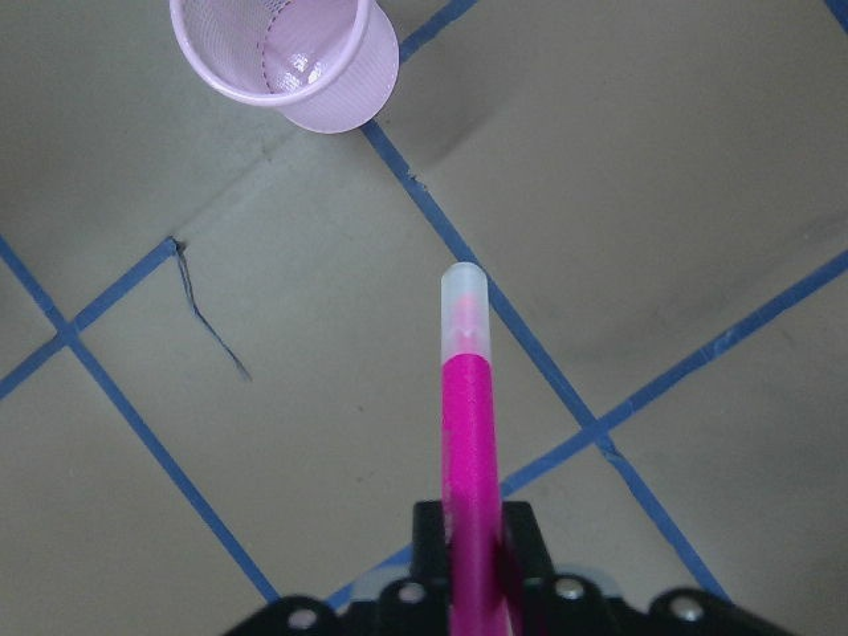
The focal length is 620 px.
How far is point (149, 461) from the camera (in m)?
0.413
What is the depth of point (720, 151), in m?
0.343
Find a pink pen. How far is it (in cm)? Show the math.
Location: (469, 449)
Edge pixels: (442, 451), (495, 448)
Apparent span = √((495 - 442)² + (451 - 448)²) = 53 px
Actual span ≈ 1.5 cm
Distance = focal length × actual span / apparent span = 620 × 1.5 / 53 = 17.5 cm
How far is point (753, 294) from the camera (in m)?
0.351
